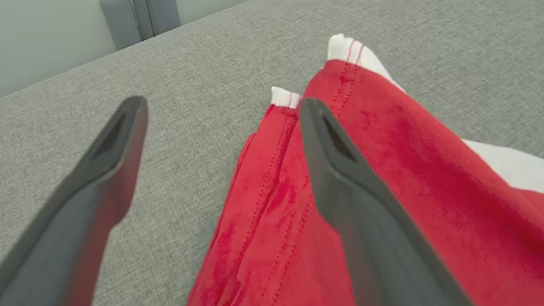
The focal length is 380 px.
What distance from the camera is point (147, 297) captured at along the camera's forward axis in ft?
0.534

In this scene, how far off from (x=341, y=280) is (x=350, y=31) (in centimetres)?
16.7

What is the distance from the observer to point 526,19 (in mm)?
279

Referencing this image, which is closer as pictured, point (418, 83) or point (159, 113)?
point (159, 113)

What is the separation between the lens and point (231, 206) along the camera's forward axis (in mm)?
177

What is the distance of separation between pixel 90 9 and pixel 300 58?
1.237 feet

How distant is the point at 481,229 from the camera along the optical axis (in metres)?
0.171

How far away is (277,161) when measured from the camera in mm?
189

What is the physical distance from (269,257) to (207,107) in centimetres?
9.1

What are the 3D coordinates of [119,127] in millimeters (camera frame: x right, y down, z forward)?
(-37, -6, 89)

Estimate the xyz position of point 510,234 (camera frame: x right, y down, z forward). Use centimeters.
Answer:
(9.1, 3.0, 16.7)

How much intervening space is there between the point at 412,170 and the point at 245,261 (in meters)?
0.081

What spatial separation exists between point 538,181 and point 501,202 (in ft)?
0.161

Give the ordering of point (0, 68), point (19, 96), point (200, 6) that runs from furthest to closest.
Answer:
point (200, 6)
point (0, 68)
point (19, 96)

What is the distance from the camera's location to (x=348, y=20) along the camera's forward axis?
27.2 centimetres

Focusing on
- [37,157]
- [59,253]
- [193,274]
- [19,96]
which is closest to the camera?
[59,253]

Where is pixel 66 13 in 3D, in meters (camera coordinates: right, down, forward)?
(-0.275, -0.184, 0.460)

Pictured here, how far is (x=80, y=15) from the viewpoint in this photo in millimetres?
475

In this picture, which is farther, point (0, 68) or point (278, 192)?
point (0, 68)

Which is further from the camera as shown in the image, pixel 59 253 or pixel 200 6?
pixel 200 6

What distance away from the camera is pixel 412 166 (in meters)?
0.179

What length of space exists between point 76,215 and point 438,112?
0.674ft

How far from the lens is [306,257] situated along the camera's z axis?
6.75 inches
